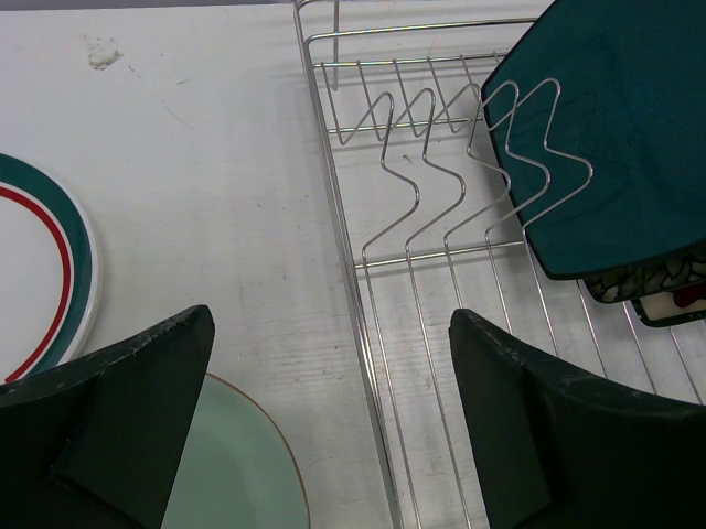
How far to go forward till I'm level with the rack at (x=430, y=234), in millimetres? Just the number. 152
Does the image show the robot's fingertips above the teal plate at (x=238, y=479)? yes
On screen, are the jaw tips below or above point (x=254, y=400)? above
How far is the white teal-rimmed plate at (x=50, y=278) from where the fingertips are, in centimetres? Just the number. 23.7
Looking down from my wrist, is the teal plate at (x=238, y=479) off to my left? yes
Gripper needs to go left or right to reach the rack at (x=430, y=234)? right
